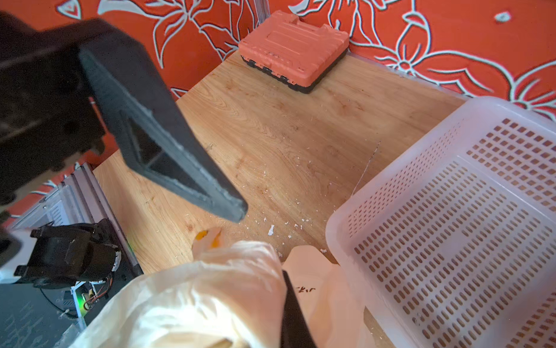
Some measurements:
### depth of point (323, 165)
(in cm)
Maybe 43.6 centimetres.

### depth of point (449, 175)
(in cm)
Maybe 38.2 centimetres.

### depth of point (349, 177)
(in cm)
Maybe 41.5 centimetres.

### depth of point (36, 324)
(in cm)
Maybe 38.0 centimetres.

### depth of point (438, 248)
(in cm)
Maybe 33.6 centimetres.

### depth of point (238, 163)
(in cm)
Maybe 47.2 centimetres.

